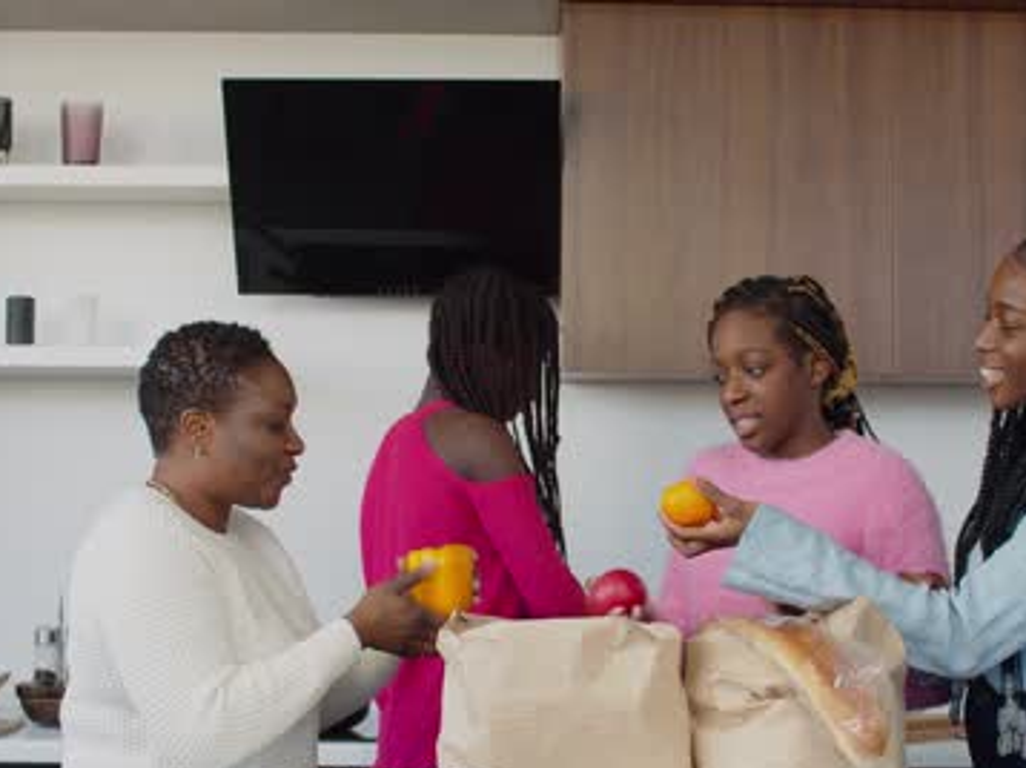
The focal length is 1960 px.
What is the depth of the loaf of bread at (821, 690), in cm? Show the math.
Endpoints: (759, 622), (881, 756)
True size ≈ 16.0 cm
Size in pixels = √((881 − 759)² + (756 − 622)²) = 181 px
Distance from the camera = focal length × true size / size in pixels = 1960 × 16.0 / 181 = 173.3 cm
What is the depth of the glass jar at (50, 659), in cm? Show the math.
Endpoints: (48, 625), (48, 686)
True size ≈ 11.3 cm
Size in pixels = 686 − 625 = 61 px
Distance from the camera = focal length × true size / size in pixels = 1960 × 11.3 / 61 = 363.1 cm
